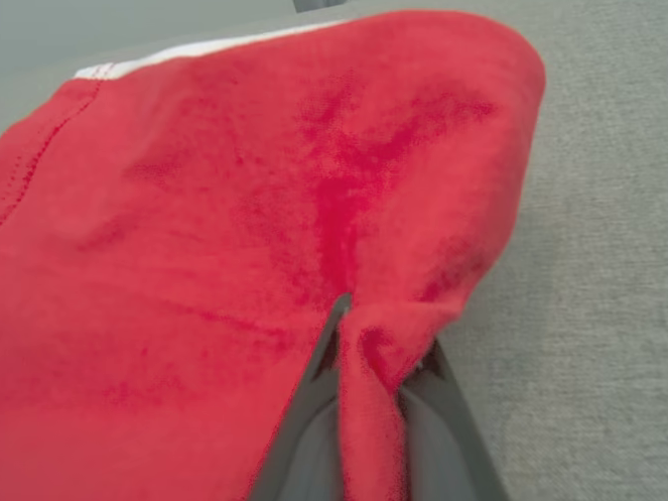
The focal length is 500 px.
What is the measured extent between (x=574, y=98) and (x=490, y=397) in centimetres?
13.5

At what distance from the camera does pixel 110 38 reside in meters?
0.702

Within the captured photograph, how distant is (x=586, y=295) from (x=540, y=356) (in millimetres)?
25

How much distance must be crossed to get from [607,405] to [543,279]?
0.041 meters

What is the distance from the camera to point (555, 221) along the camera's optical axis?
0.161m

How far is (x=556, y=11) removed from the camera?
0.829 ft

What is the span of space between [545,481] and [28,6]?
2.705 ft

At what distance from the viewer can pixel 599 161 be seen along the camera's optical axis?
6.81 inches

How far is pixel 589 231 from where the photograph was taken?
15.5 centimetres

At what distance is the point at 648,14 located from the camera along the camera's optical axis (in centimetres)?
23.2

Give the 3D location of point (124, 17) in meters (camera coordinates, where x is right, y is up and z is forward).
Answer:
(-0.277, 0.308, 0.677)

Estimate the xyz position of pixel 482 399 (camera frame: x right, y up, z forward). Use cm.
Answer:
(4.0, -4.0, 13.0)

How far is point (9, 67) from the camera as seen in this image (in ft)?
2.478

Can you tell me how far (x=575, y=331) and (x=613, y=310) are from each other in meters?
0.013

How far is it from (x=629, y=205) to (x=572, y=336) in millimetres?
54

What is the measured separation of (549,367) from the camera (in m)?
0.131

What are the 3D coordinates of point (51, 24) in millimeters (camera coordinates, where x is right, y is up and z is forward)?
(-385, 309, 698)

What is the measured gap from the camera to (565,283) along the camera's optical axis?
0.145 meters
